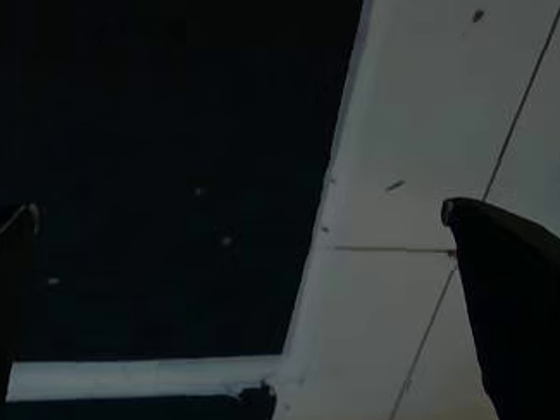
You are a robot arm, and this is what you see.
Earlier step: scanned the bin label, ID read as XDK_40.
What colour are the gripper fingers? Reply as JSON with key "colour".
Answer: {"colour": "black"}
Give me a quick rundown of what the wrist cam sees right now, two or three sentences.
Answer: The view is dim, with a large dark area on the left and a pale, panelled surface with thin dark seams on the right. A light strip runs along the edges of the dark area, and a few small specks are scattered around. Dark gripper fingers show at the left and right edges of the frame.
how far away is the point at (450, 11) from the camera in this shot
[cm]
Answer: ~66.2 centimetres.
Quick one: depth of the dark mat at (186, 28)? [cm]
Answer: ~60.2 centimetres.
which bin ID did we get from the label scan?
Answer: XDK_40
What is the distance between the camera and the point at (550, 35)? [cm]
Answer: ~70.6 centimetres.
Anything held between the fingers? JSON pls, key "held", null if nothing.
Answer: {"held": null}
